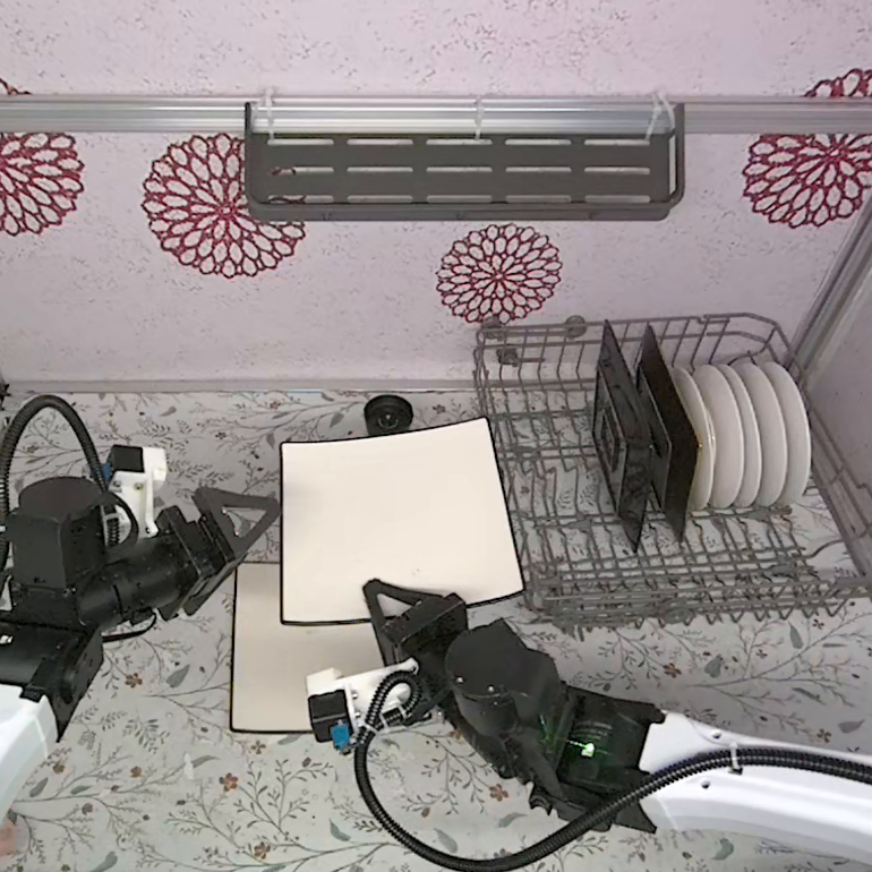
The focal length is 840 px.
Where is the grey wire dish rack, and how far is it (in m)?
(678, 471), 0.981 m
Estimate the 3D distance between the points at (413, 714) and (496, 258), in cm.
69.5
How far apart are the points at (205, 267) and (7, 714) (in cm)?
73.7
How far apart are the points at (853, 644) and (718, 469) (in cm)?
25.0
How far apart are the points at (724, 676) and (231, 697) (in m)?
0.55
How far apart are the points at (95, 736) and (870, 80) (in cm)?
111.9
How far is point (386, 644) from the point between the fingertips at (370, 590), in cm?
9.4
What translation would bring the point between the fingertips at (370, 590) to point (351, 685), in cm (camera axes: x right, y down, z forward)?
-1.7, 6.0, -9.7
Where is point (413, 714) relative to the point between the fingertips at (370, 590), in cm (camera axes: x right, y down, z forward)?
3.1, 7.9, -10.7
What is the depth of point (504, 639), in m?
0.57
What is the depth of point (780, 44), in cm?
90.6
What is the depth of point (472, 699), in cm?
55.2
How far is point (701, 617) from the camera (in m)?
0.99
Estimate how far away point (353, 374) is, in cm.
126.6
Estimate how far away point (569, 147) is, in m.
0.96
